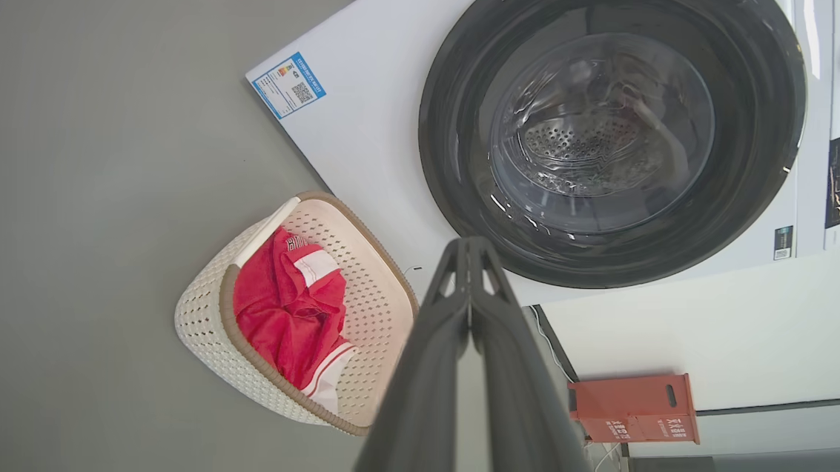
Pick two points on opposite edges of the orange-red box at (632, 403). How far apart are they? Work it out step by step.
Actual size ≈ 28.0 cm
Edges: (631, 378), (635, 441)
Size in pixels = sqrt((635 - 631)^2 + (441 - 378)^2) = 63 px
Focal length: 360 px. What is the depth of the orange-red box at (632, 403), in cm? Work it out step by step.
Depth = focal length * actual size / size in pixels = 360 * 28.0 / 63 = 160.0 cm
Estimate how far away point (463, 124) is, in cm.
50.9
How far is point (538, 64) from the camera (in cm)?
47.1
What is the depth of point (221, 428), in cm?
40.6
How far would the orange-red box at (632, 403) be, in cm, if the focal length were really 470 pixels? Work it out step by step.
Depth = focal length * actual size / size in pixels = 470 * 28.0 / 63 = 208.9 cm
